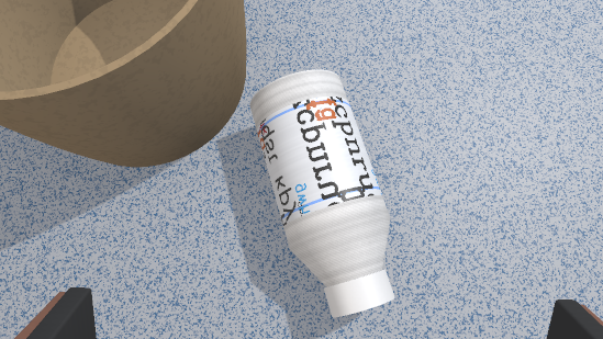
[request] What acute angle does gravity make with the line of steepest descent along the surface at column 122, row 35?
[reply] about 90 deg
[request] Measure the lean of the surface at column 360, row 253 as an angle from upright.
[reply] about 59 deg
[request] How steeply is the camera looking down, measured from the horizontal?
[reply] about 75 deg
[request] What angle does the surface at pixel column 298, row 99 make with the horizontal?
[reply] about 5 deg
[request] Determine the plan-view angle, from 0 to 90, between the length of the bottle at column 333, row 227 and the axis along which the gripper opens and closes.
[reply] about 72 deg
